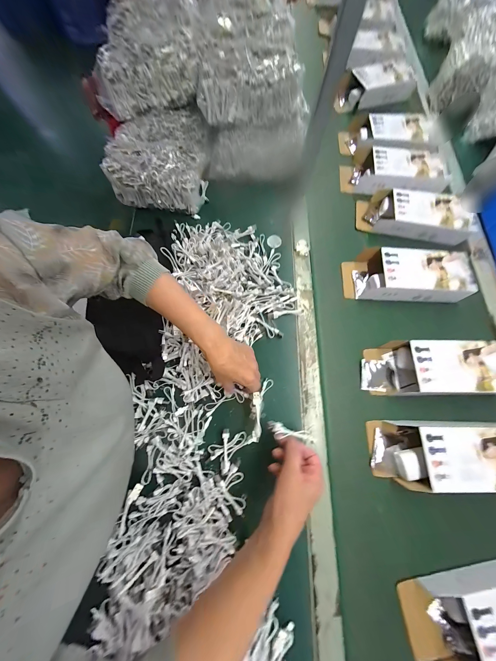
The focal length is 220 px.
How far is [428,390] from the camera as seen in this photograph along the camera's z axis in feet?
1.285

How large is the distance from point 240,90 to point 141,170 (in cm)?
25.8

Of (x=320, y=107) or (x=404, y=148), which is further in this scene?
(x=404, y=148)

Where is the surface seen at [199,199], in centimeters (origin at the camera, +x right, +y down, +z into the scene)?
(-11.6, -31.4, 51.7)

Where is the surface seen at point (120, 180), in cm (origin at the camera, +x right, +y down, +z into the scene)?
(-27.9, -32.9, 47.5)

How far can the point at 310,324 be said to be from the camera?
0.473 metres

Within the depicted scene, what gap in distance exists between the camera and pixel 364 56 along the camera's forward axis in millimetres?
667

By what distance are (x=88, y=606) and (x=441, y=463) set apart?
57.8cm

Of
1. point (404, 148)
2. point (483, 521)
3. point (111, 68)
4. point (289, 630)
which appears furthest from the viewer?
point (404, 148)

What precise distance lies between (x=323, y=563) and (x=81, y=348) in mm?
488

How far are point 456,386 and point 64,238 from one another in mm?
633

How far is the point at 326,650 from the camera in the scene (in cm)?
31.8

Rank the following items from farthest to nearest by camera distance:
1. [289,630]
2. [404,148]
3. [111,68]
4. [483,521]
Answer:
[404,148] → [111,68] → [483,521] → [289,630]

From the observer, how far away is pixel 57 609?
0.611ft

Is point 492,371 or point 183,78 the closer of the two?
point 492,371

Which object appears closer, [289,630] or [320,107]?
[289,630]

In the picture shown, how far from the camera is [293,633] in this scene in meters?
0.315

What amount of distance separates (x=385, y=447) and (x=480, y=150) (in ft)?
2.917

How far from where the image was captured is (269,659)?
29.9 centimetres

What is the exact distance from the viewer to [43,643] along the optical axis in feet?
0.553

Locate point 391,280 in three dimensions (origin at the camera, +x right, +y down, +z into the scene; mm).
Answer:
(301, -105, 454)

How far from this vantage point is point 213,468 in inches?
15.15

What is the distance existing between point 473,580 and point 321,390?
33.7 cm
